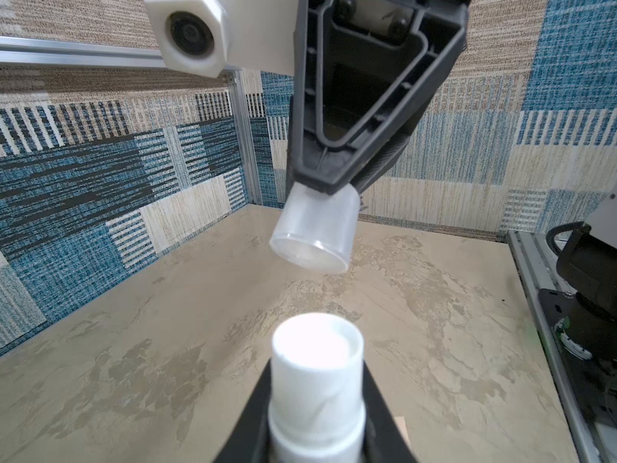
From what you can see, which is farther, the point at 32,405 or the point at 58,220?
the point at 58,220

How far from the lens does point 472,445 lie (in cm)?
25.8

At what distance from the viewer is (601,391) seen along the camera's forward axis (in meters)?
0.280

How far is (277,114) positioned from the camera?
0.740 meters

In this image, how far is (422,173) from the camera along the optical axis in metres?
0.622

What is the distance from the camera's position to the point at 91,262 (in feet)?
1.720

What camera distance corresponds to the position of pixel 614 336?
0.282m

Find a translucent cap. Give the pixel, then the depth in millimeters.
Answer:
[313, 236], 79 millimeters

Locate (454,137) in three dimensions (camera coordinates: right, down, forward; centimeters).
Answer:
(32.4, -19.5, 55.7)

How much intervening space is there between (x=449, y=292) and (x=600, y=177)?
37.8cm

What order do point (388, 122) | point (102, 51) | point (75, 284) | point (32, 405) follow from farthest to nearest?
point (75, 284) > point (102, 51) > point (32, 405) > point (388, 122)

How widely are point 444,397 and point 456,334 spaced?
9.7cm

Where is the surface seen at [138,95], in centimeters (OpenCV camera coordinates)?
(-35.9, -27.0, 55.4)

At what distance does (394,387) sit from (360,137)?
1.033 ft

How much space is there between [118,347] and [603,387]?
613 mm

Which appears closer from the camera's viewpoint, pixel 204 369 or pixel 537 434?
pixel 537 434

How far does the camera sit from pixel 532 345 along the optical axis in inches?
13.44

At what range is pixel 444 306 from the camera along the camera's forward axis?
41.2cm
